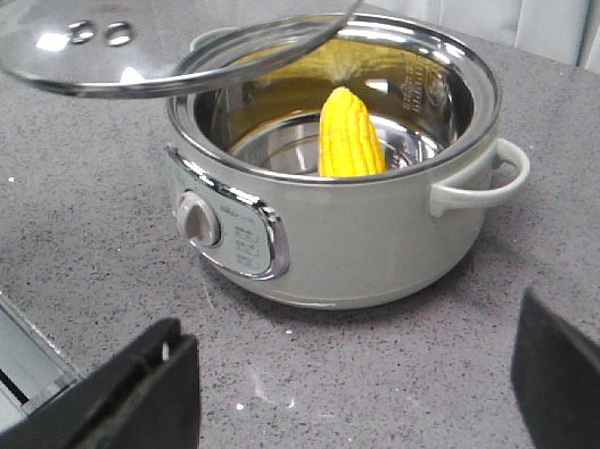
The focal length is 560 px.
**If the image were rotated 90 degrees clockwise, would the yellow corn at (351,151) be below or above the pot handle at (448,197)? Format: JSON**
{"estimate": "above"}

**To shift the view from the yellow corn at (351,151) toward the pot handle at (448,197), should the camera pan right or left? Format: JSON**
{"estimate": "right"}

